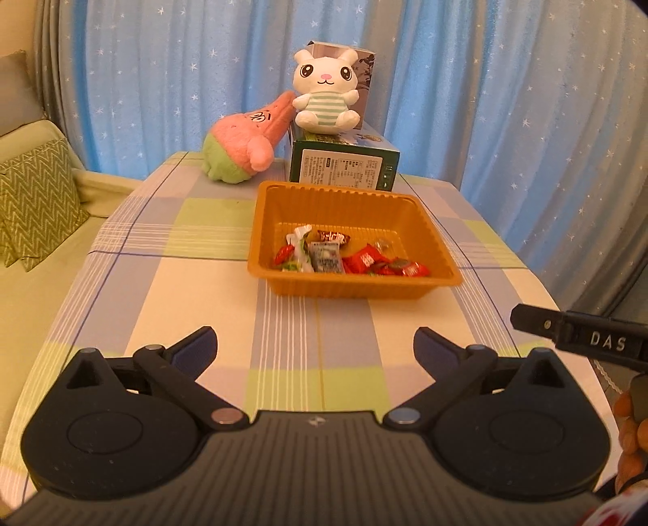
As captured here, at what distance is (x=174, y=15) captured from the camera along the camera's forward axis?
66.9cm

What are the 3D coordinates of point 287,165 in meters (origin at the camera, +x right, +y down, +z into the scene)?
(-0.060, -0.192, 0.617)

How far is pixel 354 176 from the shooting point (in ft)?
1.842

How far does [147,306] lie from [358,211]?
364 mm

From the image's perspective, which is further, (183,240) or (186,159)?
(186,159)

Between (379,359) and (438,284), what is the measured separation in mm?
119

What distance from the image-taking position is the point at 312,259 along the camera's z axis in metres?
0.425

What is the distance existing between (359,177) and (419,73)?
47.5 centimetres

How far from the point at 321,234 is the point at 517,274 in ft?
1.301

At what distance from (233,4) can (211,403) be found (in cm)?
96.2

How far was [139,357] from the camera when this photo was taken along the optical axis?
0.266ft

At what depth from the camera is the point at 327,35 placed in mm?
692

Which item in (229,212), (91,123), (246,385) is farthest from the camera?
(91,123)

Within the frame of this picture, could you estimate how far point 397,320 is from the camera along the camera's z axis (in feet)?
1.258

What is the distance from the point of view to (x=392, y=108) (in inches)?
30.72

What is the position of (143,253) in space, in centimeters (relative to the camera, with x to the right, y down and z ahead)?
(-26.4, -0.3, 40.9)

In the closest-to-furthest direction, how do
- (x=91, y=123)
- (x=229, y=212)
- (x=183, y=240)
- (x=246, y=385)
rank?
(x=246, y=385), (x=183, y=240), (x=229, y=212), (x=91, y=123)

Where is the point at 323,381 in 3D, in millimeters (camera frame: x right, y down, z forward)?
(8, 134, 303)

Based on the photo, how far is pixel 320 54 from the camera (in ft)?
1.706

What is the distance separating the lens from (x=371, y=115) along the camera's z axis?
74.2cm

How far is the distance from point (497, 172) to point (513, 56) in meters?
0.390

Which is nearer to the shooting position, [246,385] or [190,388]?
[190,388]

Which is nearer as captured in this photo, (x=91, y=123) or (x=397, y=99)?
(x=397, y=99)
